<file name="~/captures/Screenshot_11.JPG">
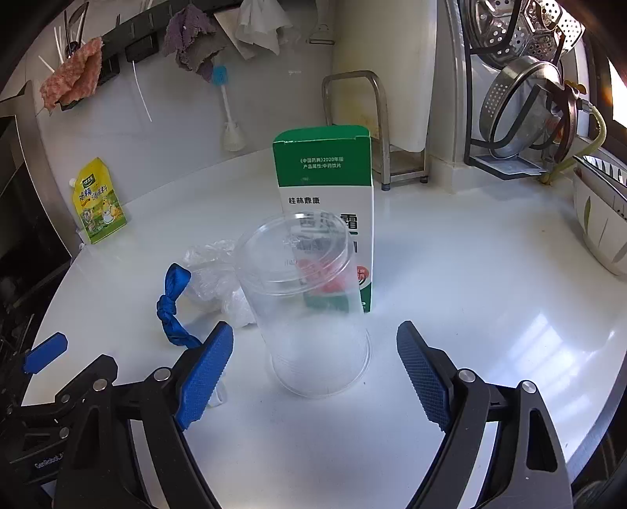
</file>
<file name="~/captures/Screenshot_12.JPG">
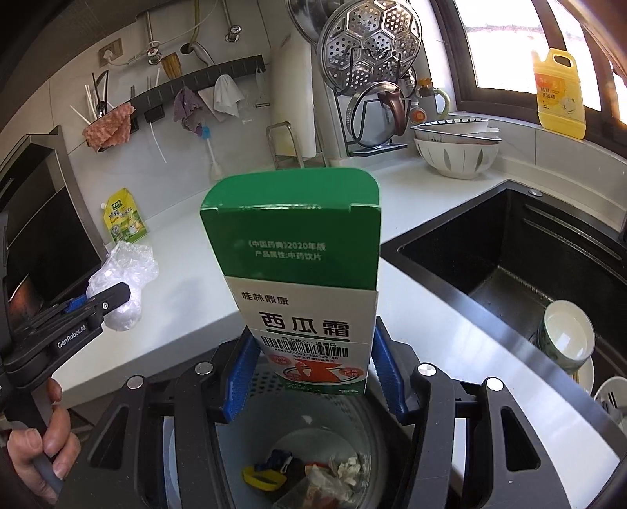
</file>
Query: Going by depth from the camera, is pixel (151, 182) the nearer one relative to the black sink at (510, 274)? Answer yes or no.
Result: no
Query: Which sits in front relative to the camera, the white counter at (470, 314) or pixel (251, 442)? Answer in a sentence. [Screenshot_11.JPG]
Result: The closer one is pixel (251, 442).
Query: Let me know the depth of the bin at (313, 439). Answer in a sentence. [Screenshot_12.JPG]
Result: The depth is 38.3 centimeters.
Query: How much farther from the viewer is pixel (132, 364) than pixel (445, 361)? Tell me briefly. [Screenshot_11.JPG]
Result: 8.2 centimeters more distance.
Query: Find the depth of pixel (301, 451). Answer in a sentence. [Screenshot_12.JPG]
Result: That's 36.5 centimeters.
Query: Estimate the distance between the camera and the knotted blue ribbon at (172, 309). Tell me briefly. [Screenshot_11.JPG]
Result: Close to 15.5 centimeters.
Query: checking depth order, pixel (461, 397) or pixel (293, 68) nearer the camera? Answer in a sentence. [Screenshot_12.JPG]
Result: The closer one is pixel (461, 397).
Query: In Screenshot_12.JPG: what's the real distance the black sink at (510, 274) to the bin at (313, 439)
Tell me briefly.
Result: roughly 55.8 centimeters
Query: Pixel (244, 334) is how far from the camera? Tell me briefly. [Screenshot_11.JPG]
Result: Estimated at 17.7 centimeters.
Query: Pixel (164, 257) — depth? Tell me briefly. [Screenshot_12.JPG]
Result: Estimated at 43.3 centimeters.
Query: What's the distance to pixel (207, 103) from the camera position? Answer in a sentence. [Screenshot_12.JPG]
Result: I'd say 53.6 centimeters.
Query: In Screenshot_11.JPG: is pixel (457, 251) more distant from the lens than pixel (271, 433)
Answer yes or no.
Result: yes
